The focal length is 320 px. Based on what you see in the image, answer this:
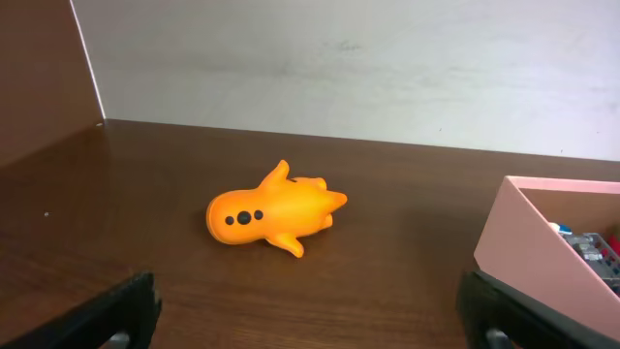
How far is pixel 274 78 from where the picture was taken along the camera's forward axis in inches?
22.99

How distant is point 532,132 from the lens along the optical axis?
1.853 feet

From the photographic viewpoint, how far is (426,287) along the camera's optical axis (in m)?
0.305

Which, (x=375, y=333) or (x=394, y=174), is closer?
(x=375, y=333)

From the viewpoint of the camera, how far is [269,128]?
0.636 m

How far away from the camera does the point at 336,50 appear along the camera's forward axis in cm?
54.4

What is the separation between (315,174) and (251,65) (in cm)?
24.9

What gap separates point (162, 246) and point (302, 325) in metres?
0.181

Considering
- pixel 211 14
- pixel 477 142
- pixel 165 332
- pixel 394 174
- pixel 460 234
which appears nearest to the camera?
pixel 165 332

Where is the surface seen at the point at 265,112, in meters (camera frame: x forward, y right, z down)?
(0.620, -0.090, -0.123)

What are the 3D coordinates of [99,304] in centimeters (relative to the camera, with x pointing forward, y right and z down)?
(7.1, -4.8, 3.0)

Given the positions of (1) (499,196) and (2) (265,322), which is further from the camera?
(1) (499,196)

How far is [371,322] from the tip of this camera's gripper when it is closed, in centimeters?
20.5

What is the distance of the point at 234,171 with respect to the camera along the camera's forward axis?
0.495 meters

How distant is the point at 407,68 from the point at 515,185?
1.081 ft

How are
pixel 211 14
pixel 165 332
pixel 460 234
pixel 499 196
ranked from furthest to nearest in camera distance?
pixel 211 14, pixel 460 234, pixel 499 196, pixel 165 332

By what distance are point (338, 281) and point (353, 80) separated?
37.8cm

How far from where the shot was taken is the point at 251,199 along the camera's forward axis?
1.063 ft

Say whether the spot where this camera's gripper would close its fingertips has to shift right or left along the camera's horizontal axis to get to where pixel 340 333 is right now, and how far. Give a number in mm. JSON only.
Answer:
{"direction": "right", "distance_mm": 25}

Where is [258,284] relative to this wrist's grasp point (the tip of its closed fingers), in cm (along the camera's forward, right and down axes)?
(20.7, -5.0, 7.1)

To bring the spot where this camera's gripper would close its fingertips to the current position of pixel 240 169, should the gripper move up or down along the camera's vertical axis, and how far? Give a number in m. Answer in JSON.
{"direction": "up", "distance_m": 0.044}

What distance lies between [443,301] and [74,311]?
0.297 m

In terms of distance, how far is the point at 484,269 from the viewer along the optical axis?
31.9cm

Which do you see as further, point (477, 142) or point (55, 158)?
point (477, 142)

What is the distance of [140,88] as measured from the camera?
63.9 centimetres

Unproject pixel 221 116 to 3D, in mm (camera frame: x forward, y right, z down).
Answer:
(639, -183, -119)

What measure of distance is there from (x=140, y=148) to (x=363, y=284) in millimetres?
459
